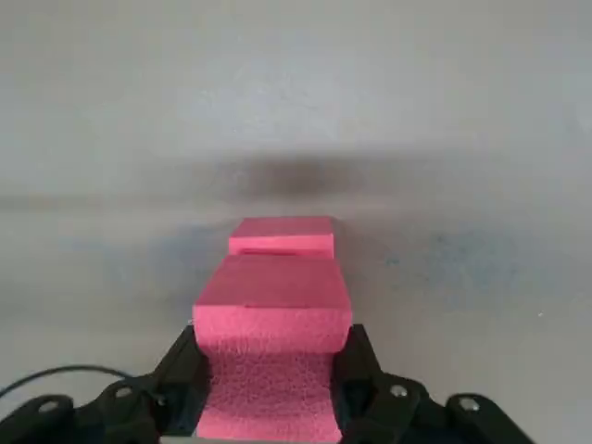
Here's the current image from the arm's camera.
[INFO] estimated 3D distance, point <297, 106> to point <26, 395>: 32.1 centimetres
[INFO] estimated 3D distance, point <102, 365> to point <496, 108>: 35.8 centimetres
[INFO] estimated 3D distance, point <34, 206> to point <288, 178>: 18.9 centimetres
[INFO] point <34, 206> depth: 26.4 centimetres
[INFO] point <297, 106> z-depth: 24.8 centimetres
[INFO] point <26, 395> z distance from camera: 29.5 centimetres
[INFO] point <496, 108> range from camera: 24.7 centimetres
